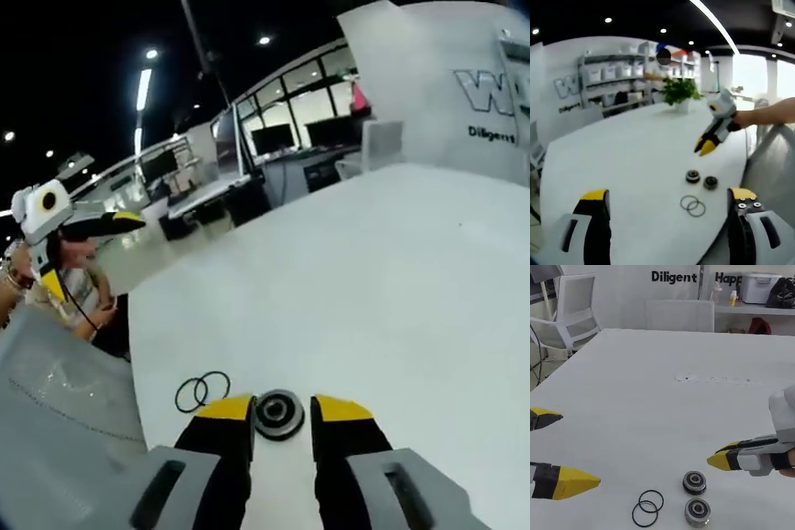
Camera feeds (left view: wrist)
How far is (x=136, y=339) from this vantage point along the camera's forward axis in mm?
333

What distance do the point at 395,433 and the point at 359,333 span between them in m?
0.114

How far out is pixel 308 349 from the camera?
0.741 ft

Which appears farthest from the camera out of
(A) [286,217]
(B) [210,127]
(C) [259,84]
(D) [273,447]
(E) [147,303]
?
(B) [210,127]

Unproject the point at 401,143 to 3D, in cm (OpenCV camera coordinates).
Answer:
(101.9, -96.8, 139.5)

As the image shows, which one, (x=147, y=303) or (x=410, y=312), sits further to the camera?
(x=147, y=303)

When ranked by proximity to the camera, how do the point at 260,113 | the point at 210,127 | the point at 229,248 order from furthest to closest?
the point at 210,127
the point at 260,113
the point at 229,248

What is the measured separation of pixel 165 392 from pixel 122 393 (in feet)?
0.262

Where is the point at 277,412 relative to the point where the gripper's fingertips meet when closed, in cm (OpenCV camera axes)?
(-0.6, 4.5, 3.6)

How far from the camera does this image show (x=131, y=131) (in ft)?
11.208

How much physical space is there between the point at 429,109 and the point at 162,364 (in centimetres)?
239.2

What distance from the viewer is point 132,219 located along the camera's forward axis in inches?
10.49

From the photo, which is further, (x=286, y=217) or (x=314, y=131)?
(x=314, y=131)

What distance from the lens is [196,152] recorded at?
4.614m

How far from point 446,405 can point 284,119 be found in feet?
14.216

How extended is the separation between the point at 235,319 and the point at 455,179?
2.716 feet

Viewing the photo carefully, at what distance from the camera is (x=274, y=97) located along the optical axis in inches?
132.75

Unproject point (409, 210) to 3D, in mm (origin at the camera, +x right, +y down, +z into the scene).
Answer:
(317, -128, 439)

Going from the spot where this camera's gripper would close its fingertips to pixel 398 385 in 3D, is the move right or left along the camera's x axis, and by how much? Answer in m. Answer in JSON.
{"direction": "right", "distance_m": 0.098}

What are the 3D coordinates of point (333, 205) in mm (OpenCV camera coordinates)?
(174, -156, 577)

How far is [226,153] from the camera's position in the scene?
0.736 meters

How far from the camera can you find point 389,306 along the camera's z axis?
23.7cm

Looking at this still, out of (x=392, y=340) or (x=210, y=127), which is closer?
(x=392, y=340)

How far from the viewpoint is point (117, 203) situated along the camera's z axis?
4.129m

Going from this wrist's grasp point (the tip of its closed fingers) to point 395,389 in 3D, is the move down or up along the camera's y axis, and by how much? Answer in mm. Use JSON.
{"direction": "down", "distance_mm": 35}

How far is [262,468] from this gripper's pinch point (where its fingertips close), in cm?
9.1

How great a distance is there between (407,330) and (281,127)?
2.802 m
